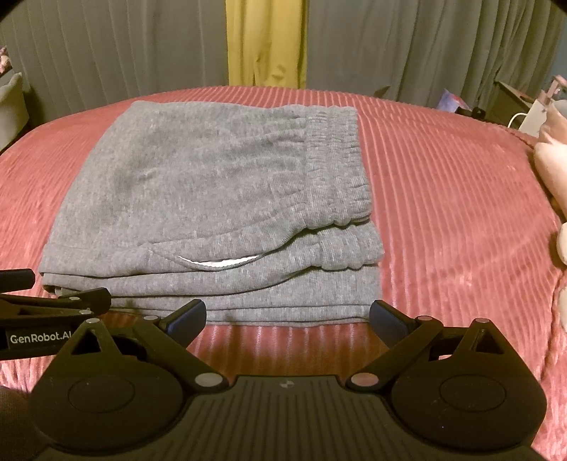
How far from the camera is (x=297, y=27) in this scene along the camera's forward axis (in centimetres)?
83.7

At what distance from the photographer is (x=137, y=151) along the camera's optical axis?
23.6 cm

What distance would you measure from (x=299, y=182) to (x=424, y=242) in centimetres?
14.2

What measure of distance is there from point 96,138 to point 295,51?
94.9cm

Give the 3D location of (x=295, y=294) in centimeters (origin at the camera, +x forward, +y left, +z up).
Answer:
(19.4, -0.4, -4.0)

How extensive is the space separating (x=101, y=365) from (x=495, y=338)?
0.122 meters

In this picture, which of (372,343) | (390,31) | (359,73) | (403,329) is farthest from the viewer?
(359,73)

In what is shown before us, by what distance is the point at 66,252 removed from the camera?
6.97 inches

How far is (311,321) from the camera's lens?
0.632 feet

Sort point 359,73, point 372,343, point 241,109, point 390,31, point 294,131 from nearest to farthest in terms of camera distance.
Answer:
1. point 372,343
2. point 294,131
3. point 241,109
4. point 390,31
5. point 359,73

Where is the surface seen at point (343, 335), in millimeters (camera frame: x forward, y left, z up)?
(191, -41, -73)

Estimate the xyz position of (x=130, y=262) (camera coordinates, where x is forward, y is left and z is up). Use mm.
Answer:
(178, 123, -17)

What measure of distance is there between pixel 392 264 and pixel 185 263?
176 millimetres

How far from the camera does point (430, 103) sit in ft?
3.581

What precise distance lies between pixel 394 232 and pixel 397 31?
3.697ft

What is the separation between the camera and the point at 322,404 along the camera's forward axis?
1.94 inches

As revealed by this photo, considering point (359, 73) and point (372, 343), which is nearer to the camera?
point (372, 343)

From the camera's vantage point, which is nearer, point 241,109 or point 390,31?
point 241,109

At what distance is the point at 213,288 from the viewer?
7.31 inches

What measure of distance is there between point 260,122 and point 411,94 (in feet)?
3.960

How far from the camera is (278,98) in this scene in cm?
42.9

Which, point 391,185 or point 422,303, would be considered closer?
point 422,303

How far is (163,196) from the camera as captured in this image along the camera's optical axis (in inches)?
8.91
